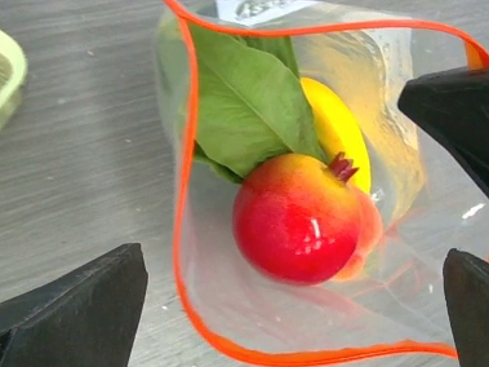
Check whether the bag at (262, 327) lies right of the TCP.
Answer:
no
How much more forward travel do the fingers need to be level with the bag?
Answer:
0.101 meters
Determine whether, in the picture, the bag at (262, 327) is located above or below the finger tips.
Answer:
below
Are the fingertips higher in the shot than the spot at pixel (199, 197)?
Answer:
no
